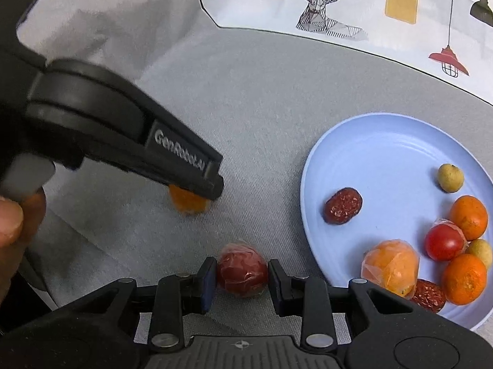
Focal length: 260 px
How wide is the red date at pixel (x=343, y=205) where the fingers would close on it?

2.3 cm

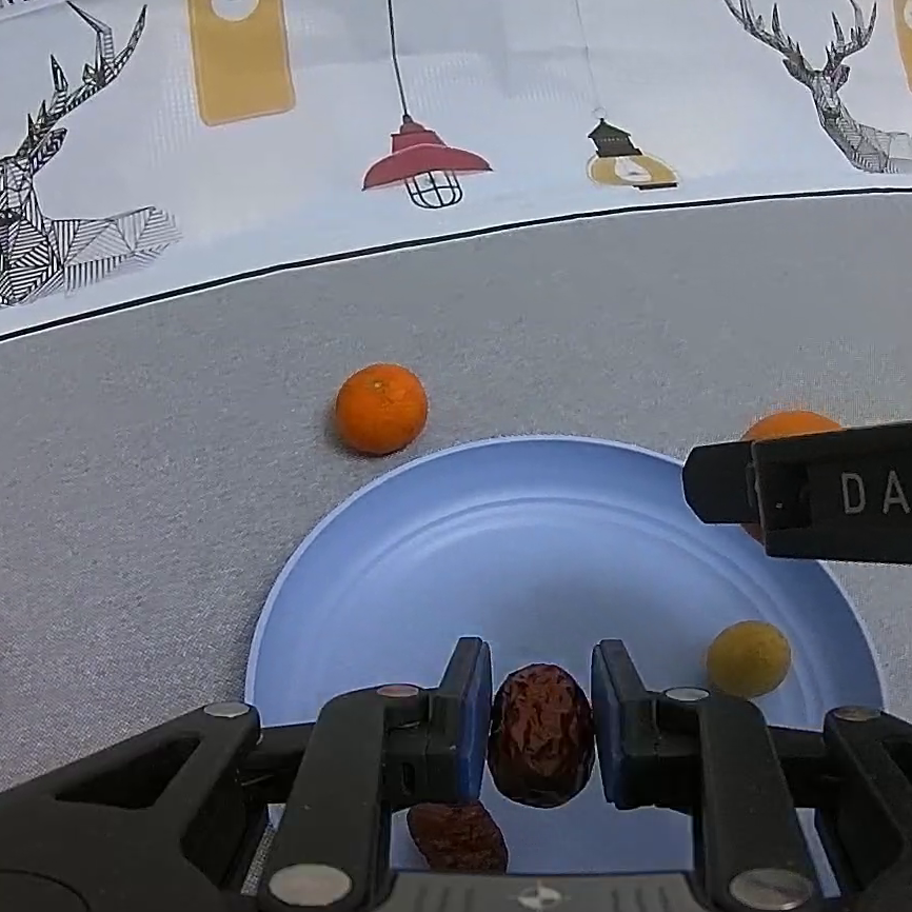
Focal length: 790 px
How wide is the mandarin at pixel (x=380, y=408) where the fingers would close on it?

3.9 cm

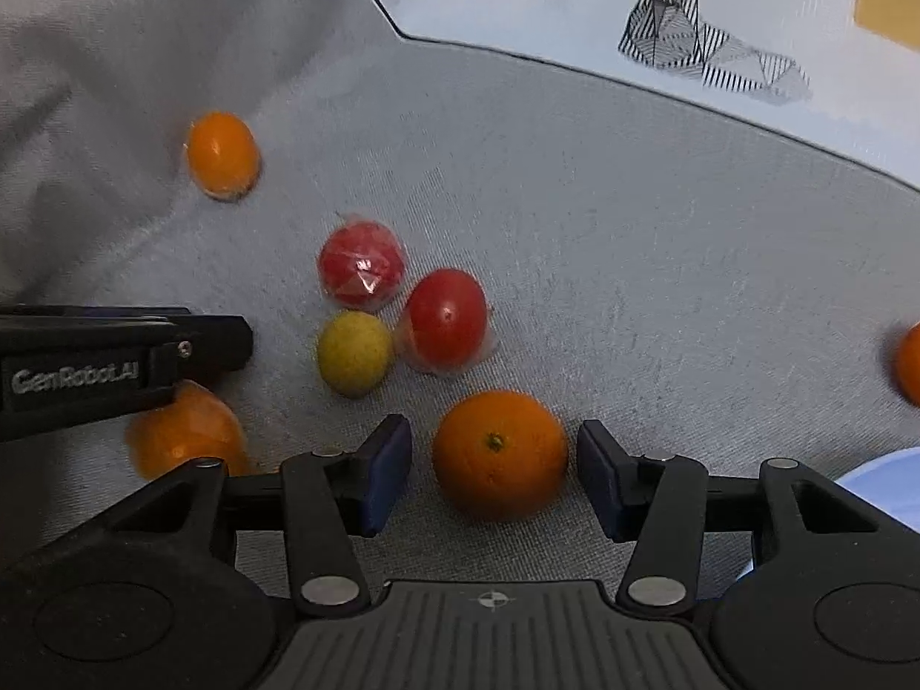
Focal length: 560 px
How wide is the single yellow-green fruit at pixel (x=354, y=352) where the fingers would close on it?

2.6 cm

